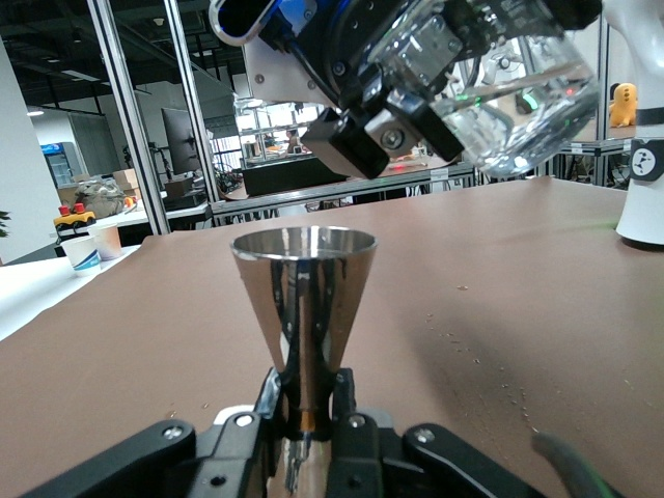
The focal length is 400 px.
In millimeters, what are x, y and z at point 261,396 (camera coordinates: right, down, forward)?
(-25, 49, 137)

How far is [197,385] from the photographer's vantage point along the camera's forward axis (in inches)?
15.87

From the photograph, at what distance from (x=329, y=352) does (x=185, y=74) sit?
1787 mm

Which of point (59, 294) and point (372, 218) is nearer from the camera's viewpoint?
point (59, 294)

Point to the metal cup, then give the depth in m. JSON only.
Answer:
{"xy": [302, 301], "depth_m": 0.118}

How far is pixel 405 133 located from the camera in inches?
8.25

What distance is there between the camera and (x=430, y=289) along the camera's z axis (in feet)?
1.773

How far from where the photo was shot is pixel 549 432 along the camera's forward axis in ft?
0.914

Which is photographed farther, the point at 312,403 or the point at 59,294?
the point at 59,294

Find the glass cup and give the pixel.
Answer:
[519, 99]

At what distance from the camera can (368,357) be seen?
405 millimetres

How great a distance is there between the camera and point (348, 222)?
100.4 cm

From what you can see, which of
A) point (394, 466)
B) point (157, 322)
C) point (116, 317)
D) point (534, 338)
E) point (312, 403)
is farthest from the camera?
point (116, 317)

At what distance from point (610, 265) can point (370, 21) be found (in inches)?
19.24

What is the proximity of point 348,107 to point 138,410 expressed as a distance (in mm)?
335

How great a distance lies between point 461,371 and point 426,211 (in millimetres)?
684

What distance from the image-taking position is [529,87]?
19.7 centimetres

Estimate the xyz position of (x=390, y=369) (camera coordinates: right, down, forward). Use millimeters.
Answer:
(52, 110, 379)

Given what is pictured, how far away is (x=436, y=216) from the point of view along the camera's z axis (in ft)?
3.042
